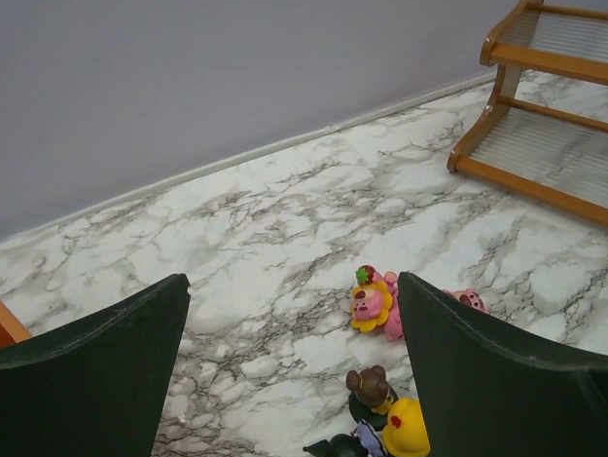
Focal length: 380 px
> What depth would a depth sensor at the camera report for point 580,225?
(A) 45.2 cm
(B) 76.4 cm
(A)
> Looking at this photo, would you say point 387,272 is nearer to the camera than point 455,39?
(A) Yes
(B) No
(A)
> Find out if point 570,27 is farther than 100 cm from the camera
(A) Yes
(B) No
(B)
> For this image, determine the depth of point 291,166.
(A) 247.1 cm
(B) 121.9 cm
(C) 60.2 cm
(C)
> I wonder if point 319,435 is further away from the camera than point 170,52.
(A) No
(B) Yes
(A)
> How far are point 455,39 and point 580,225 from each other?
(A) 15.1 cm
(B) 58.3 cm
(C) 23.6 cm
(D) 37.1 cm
(D)
